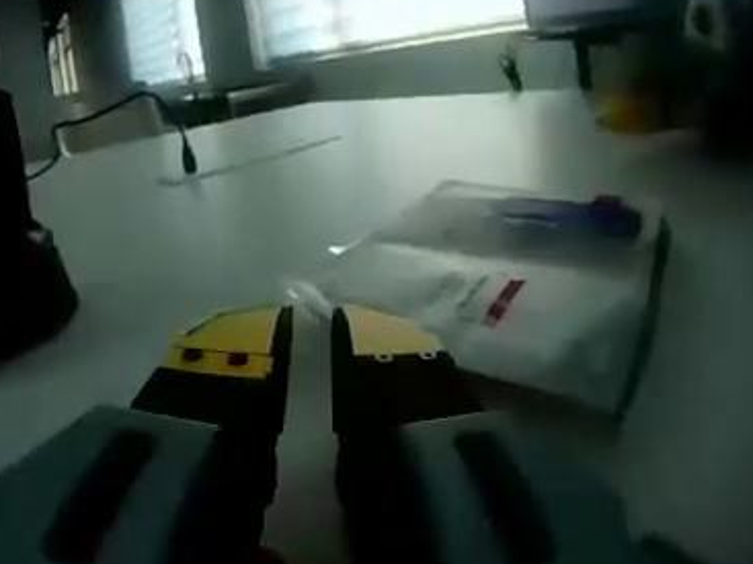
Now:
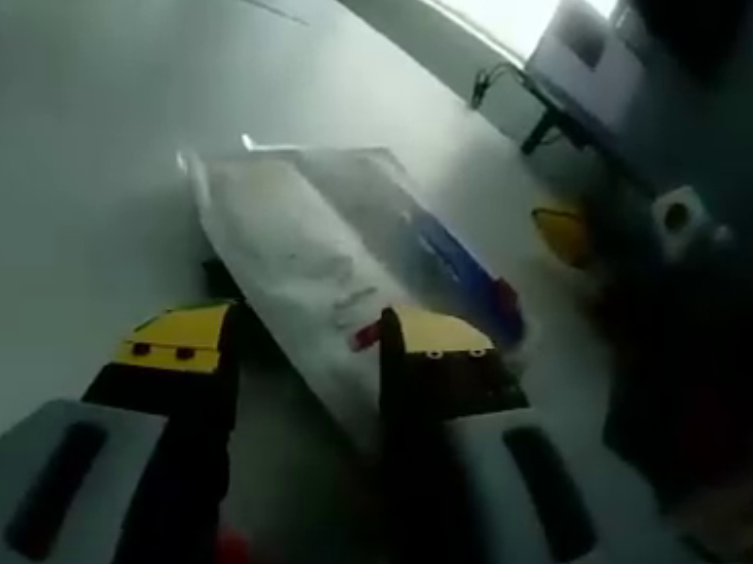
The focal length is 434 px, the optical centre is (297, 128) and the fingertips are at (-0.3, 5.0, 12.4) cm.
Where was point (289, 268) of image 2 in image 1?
[410, 307]
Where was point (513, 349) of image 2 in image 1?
[630, 242]
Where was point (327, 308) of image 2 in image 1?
[453, 312]
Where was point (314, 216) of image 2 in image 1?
[414, 263]
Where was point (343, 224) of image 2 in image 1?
[440, 252]
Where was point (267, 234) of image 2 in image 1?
[382, 297]
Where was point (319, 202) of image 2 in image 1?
[412, 251]
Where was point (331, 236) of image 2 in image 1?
[434, 267]
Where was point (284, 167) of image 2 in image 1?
[375, 247]
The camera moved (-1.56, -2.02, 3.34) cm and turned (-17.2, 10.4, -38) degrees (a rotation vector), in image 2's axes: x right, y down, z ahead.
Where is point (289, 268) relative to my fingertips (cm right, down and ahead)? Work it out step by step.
In image 1: (410, 307)
Lens distortion: too large to triangulate
Depth ≈ 14.5 cm
Right of the camera ≈ -0.3 cm
Down from the camera ≈ 4.9 cm
Offset = (right, down, depth) − fingertips = (-0.3, 4.9, 14.5) − (-0.3, 5.0, 12.4) = (0.0, -0.1, 2.1) cm
Between the fingers? no
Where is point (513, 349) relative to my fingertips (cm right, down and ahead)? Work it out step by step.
In image 1: (630, 242)
Lens distortion: too large to triangulate
Depth ≈ 16.4 cm
Right of the camera ≈ 10.1 cm
Down from the camera ≈ 10.3 cm
Offset = (right, down, depth) − fingertips = (10.1, 10.3, 16.4) − (-0.3, 5.0, 12.4) = (10.4, 5.3, 4.0) cm
Between the fingers? no
